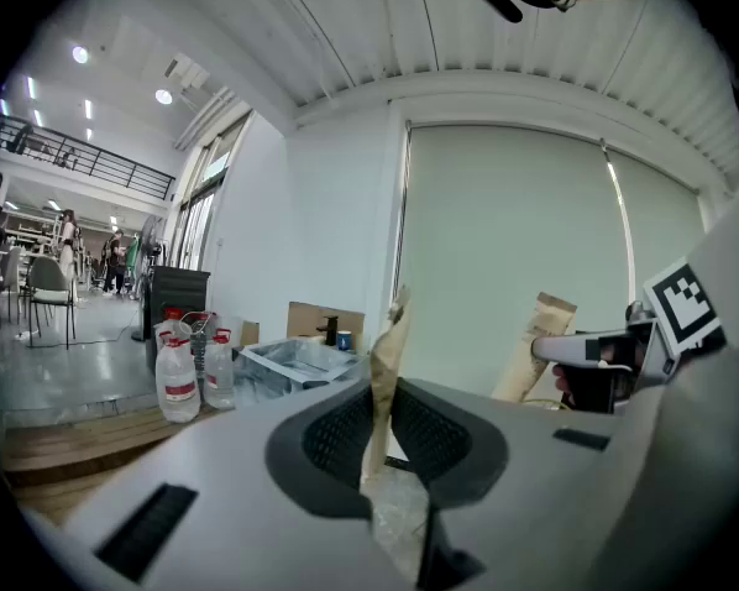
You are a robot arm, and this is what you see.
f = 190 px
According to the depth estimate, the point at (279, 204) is 147.2 cm from the camera.
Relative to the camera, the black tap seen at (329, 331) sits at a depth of 102.8 cm.
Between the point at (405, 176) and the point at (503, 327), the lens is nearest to the point at (503, 327).
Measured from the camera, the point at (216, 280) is 186.1 cm away.
